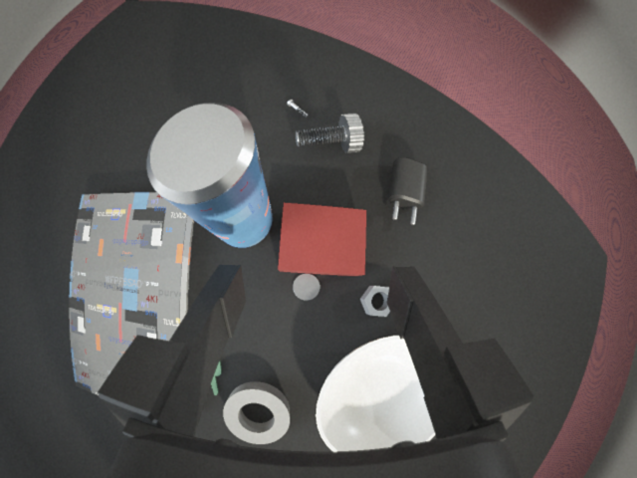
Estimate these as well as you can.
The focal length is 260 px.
The depth of the bolt at pixel (338, 133) is 22.8 cm.
In this image, the depth of the plug at pixel (407, 185) is roughly 22.7 cm.
Between the coin at pixel (306, 287) and the can at pixel (213, 172), the nearer to the camera turns out to be the can.
The bowl at pixel (373, 399) appears at a camera distance of 20.9 cm.
From the viewpoint of this photo, the surface at (494, 100) is 146.1 cm away.
Between the nut at pixel (367, 297) and the surface at (375, 176), the nearer to the camera turns out to be the nut at pixel (367, 297).
